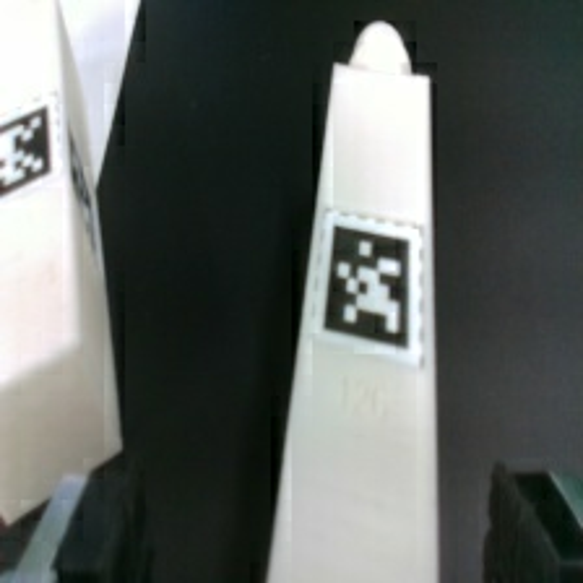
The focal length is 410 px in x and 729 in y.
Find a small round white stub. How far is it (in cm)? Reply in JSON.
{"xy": [378, 48], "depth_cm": 14.5}
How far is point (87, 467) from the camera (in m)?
0.113
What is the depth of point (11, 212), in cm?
11.1
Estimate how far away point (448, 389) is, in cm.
12.3
